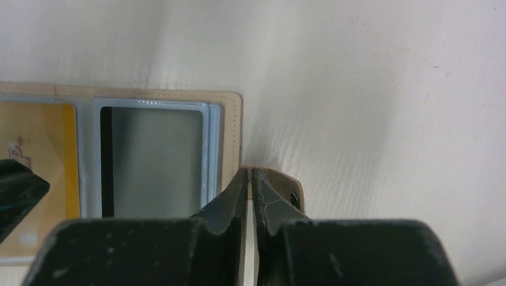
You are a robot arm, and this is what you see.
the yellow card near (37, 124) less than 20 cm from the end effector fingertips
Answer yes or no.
yes
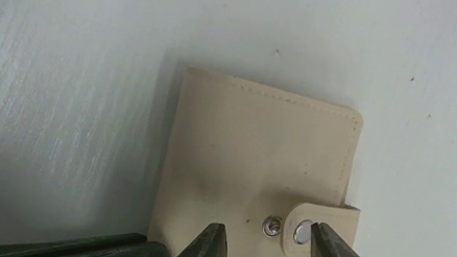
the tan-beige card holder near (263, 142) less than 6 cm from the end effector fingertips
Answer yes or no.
yes
